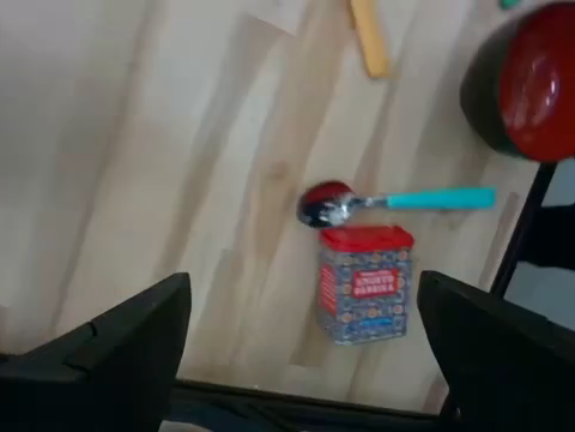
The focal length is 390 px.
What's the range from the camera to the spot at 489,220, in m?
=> 0.379
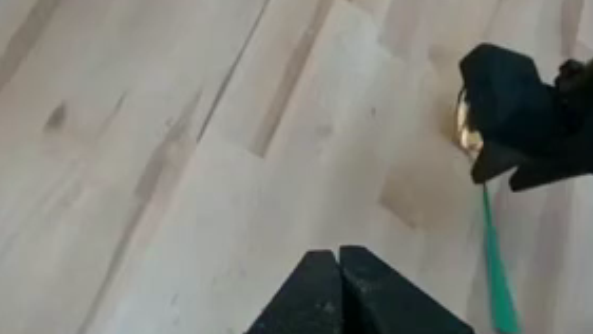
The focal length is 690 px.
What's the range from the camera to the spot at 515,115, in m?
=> 0.395
